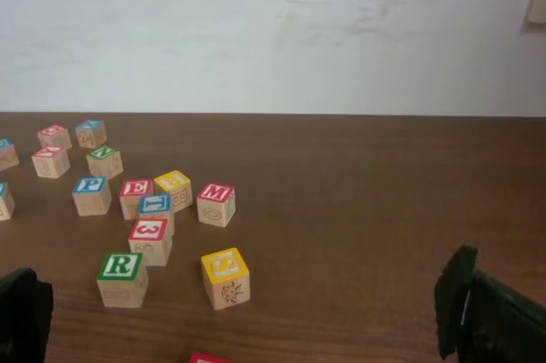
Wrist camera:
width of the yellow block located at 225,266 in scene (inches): 1.2
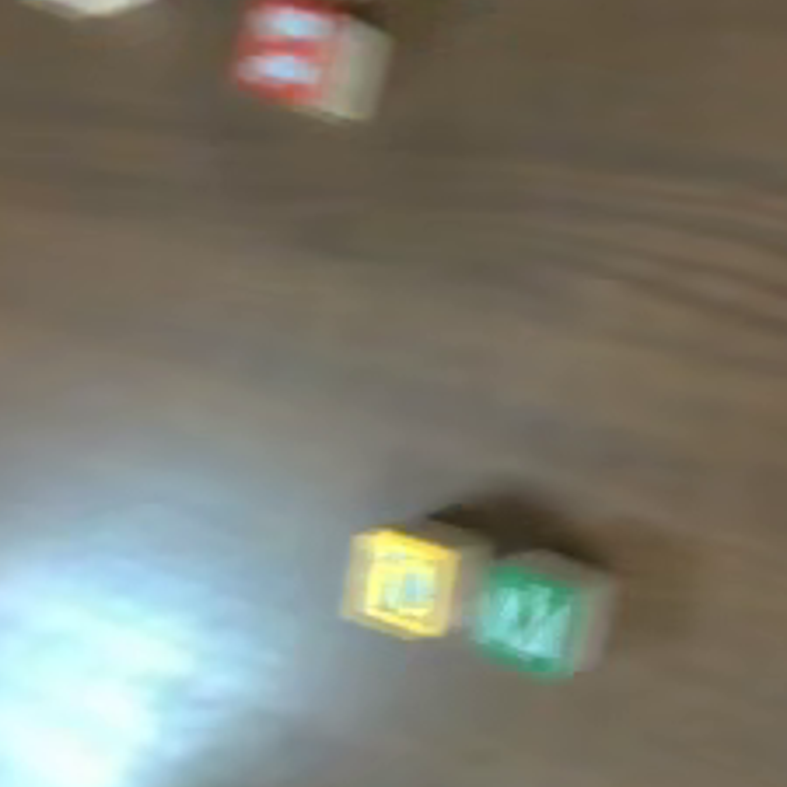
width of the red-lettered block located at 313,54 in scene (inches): 1.3
